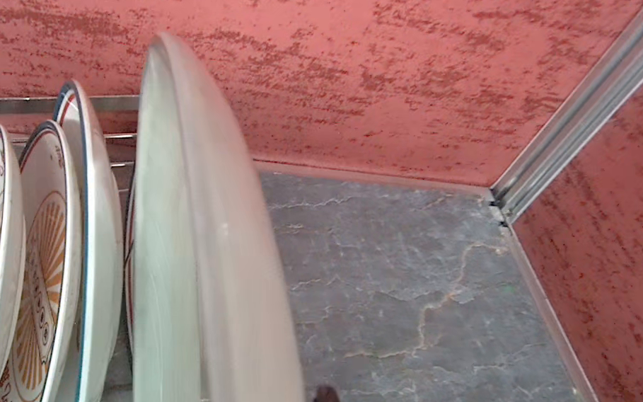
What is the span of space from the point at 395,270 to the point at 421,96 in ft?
0.567

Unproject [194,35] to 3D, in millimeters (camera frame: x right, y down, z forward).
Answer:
(-114, -139, 403)

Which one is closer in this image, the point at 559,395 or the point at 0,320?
the point at 0,320

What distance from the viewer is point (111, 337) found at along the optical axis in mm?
199

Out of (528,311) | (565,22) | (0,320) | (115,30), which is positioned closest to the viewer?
(0,320)

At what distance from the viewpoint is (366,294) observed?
46.8cm

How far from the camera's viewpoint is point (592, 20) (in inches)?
18.98

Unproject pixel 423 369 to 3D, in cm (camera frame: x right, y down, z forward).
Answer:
(8.5, 13.4, 44.3)

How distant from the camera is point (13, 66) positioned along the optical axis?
1.300 feet

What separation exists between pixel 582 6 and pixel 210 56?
0.357 meters

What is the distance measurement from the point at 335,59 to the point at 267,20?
79 millimetres

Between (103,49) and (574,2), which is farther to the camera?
(574,2)

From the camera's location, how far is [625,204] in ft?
1.736

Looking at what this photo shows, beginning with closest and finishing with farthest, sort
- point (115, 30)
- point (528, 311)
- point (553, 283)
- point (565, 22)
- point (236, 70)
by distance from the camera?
1. point (115, 30)
2. point (236, 70)
3. point (565, 22)
4. point (528, 311)
5. point (553, 283)

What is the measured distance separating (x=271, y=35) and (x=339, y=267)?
8.53 inches

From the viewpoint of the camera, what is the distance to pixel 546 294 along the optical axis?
620mm

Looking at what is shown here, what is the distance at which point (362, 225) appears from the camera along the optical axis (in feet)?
1.695

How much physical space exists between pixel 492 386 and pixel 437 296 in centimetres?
8.3

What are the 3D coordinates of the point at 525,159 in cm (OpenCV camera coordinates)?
(24.8, -5.2, 61.5)

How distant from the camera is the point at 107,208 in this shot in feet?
0.641

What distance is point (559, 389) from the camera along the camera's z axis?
480 millimetres

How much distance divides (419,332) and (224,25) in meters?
0.315

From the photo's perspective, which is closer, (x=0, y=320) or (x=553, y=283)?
(x=0, y=320)
